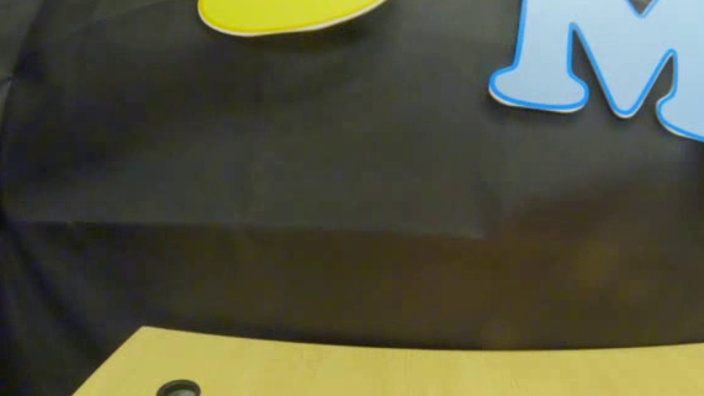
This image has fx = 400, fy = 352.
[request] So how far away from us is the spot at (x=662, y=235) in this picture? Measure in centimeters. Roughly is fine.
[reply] 41 cm
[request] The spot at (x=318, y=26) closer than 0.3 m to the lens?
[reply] no
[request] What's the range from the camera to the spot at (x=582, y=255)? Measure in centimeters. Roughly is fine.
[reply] 43 cm
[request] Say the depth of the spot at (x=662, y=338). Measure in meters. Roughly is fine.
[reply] 0.43 m
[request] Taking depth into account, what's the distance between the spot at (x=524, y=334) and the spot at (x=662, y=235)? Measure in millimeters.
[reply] 256 mm
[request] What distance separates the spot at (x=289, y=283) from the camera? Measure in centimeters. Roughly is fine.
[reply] 49 cm
